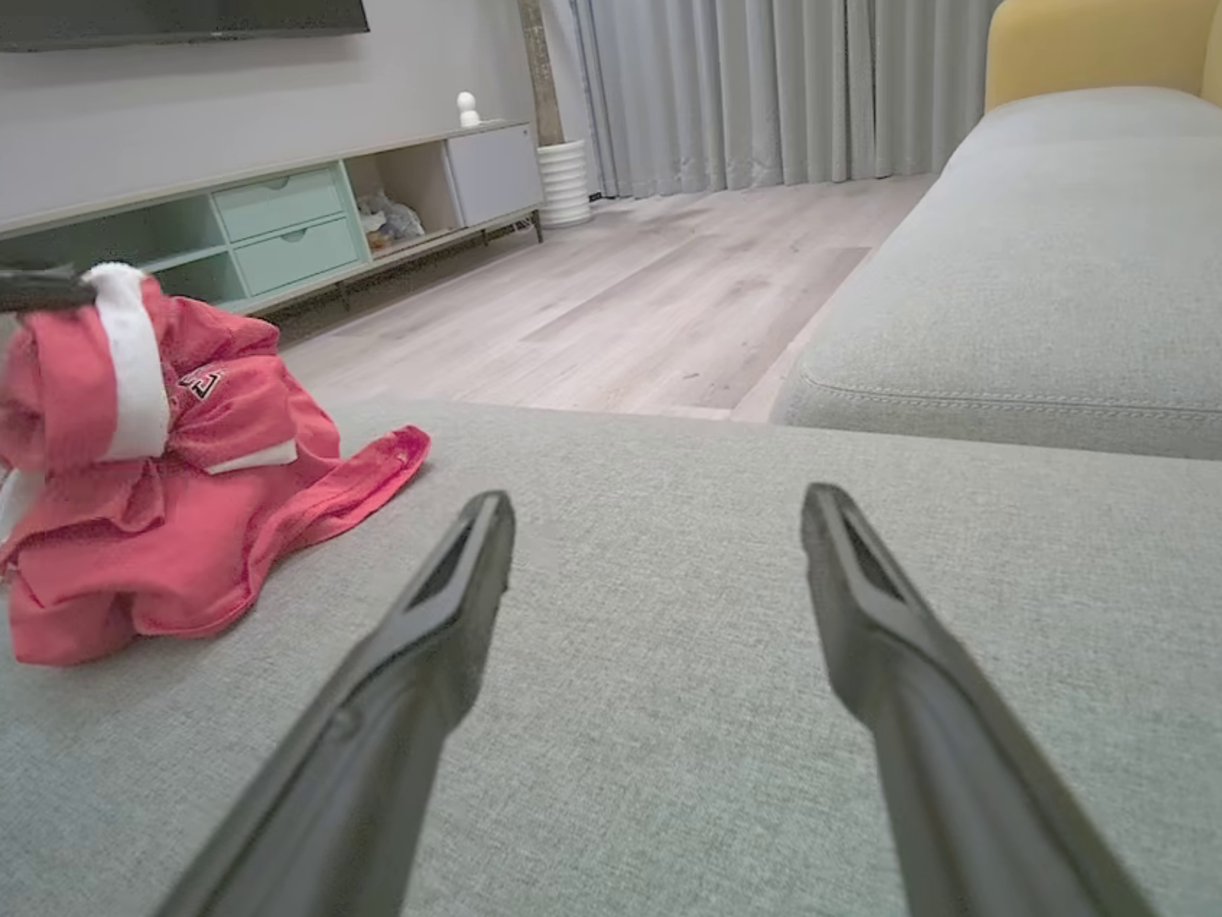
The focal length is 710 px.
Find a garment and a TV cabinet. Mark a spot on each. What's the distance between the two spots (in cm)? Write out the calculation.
Garment: at (153, 497), depth ≈ 29.1 cm
TV cabinet: at (272, 233), depth ≈ 203.6 cm
Difference in the image plane ≈ 109.4 cm
Depth difference = 203.6 − 29.1 = 174.5 cm
Total distance = √(difference in the image plane² + depth difference²) = √(109.4² + 174.5²) = 206.0 cm
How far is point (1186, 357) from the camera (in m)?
0.45
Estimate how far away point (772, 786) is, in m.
0.18
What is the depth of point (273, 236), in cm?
204.5
